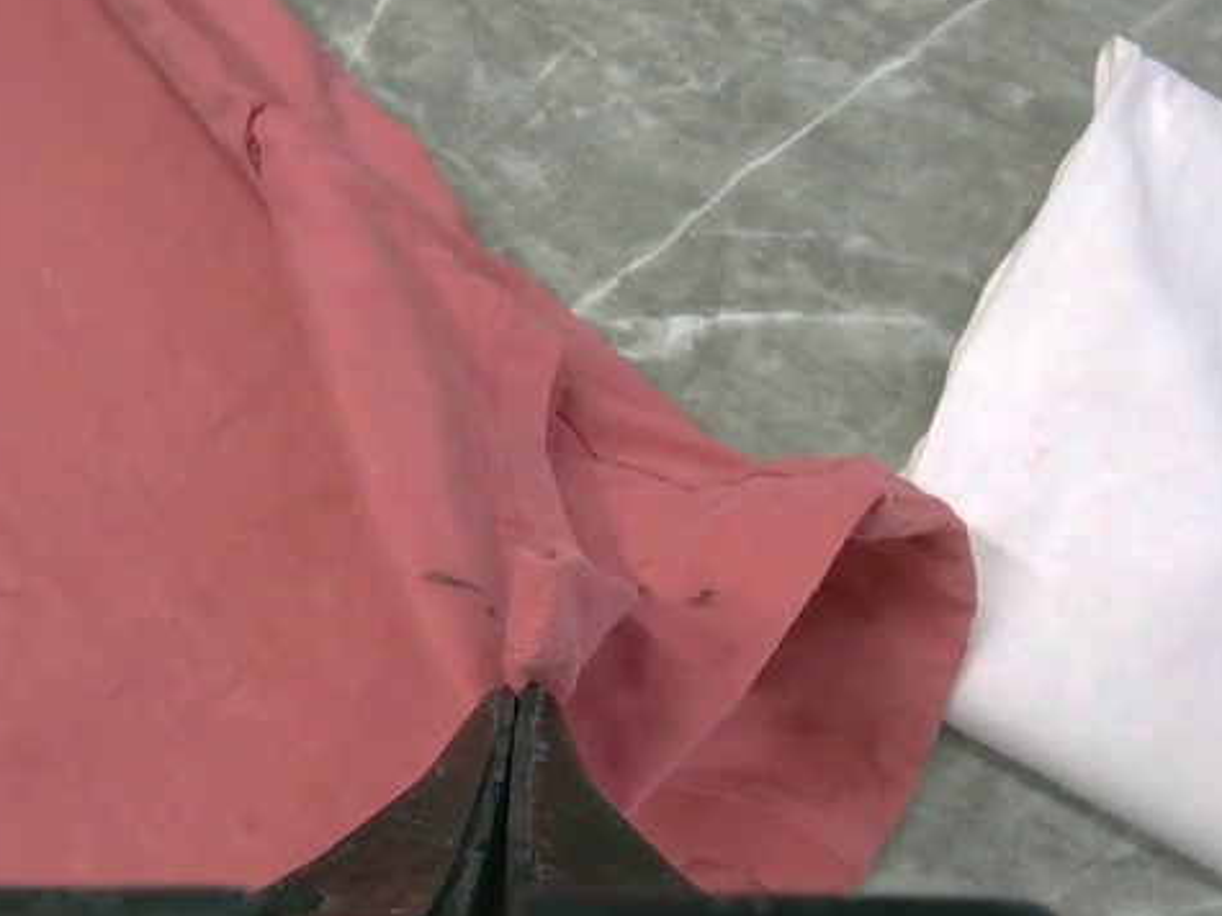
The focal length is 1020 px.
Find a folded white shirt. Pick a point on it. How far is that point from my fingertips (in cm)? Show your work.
Where the fingertips would meet: pixel (518, 717), depth ≈ 14.9 cm
Folded white shirt: pixel (1176, 544), depth ≈ 27.8 cm
Forward = object depth − fingertip depth = 27.8 − 14.9 = 12.9 cm
Right of the fingertips ≈ 17.8 cm
Down from the fingertips ≈ -3.2 cm
Total distance = √(forward² + right² + down²) = √(12.9² + 17.8² + (-3.2)²) = 22.2 cm
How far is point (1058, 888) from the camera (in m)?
0.293
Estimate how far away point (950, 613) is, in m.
0.280
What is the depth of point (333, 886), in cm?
7.9
